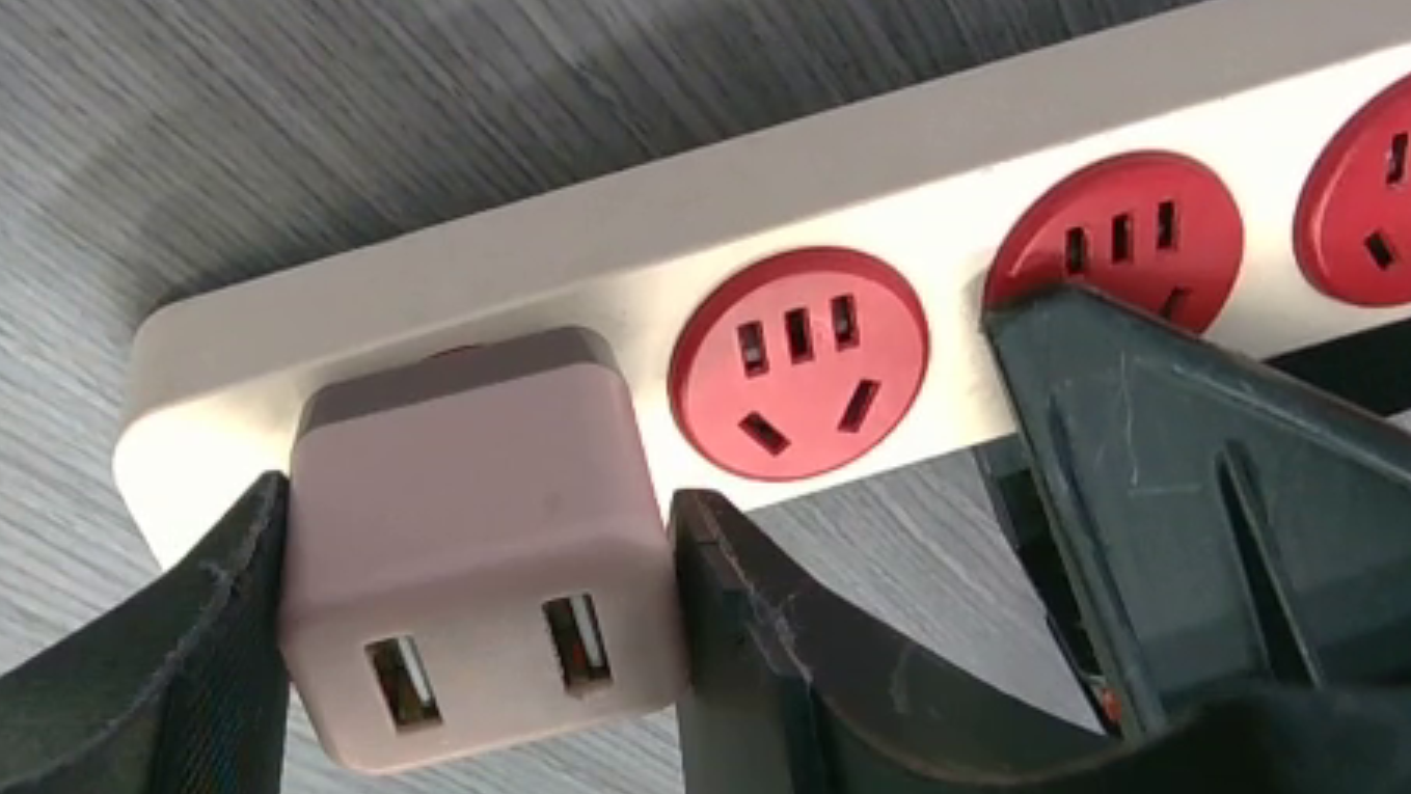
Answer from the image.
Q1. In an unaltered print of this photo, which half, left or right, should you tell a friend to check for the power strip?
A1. Right.

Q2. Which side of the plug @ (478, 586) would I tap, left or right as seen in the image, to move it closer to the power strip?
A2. Left.

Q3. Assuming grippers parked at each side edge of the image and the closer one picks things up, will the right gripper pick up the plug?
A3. No.

